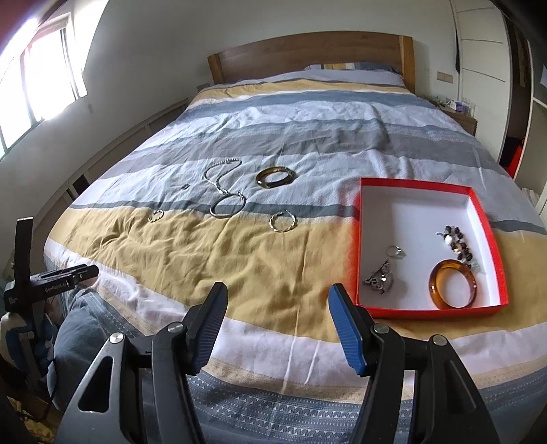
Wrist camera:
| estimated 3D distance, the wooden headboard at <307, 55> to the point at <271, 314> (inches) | 75.4 |
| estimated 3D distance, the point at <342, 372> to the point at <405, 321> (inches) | 3.4 |
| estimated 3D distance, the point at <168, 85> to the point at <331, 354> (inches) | 96.6 |
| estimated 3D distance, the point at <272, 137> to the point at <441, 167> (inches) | 17.9 |
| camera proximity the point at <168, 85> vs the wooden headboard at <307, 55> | wooden headboard at <307, 55> |
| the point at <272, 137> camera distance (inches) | 22.3 |
